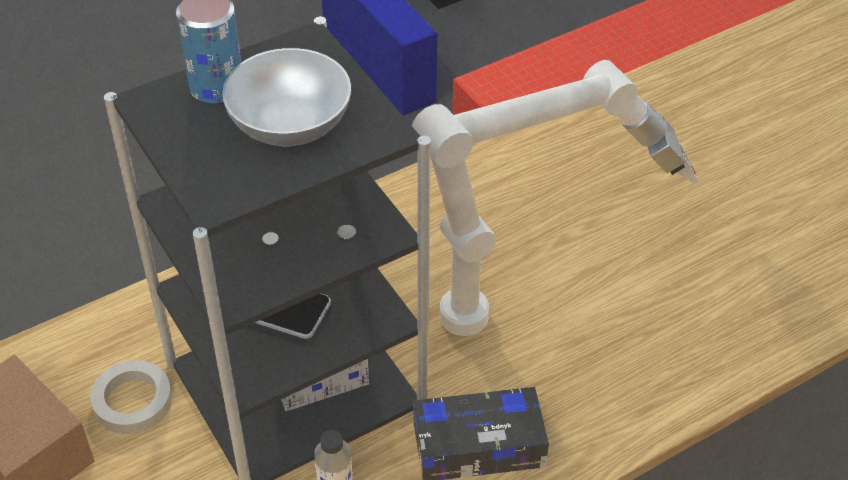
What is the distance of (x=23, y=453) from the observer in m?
1.746

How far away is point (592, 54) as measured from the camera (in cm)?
287.3

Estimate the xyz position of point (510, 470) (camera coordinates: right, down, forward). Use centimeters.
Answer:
(12.2, 32.6, 184.2)

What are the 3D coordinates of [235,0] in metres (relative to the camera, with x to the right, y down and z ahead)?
(-0.561, -0.713, 3.875)

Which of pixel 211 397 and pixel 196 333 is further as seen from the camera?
pixel 211 397

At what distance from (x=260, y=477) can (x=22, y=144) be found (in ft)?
6.317

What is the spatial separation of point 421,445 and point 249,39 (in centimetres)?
219.1

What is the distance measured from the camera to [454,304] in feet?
6.508

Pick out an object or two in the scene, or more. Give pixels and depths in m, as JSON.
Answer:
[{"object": "bottle", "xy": [333, 457], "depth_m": 1.754}, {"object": "can", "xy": [208, 46], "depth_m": 1.491}]

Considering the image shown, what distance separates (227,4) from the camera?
149.4 centimetres

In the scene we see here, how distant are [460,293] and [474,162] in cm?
37.8

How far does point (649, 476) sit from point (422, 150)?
1477mm

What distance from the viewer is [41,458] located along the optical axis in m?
1.758

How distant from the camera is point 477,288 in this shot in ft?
6.425

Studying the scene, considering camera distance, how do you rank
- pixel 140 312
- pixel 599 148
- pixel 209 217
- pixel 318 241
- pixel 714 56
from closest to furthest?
pixel 209 217
pixel 318 241
pixel 140 312
pixel 599 148
pixel 714 56

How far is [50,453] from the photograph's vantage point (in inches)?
69.55

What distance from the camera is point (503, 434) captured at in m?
1.814

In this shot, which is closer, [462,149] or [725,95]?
[462,149]
